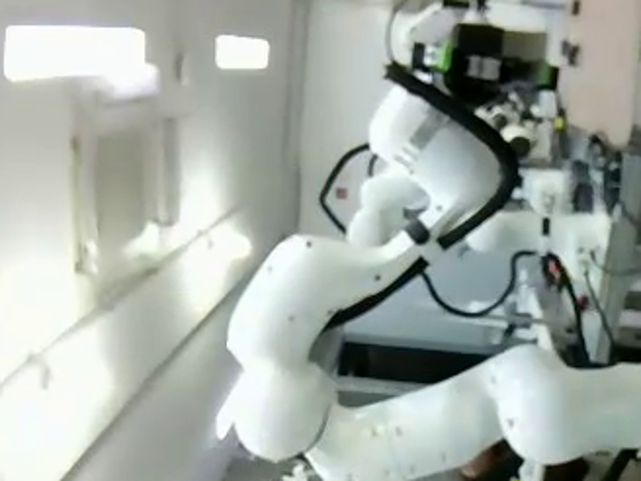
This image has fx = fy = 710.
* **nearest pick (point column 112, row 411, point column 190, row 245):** Point column 112, row 411
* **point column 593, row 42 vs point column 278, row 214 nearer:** Point column 593, row 42
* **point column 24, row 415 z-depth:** 2.3 meters
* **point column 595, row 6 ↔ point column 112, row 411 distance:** 2.5 meters
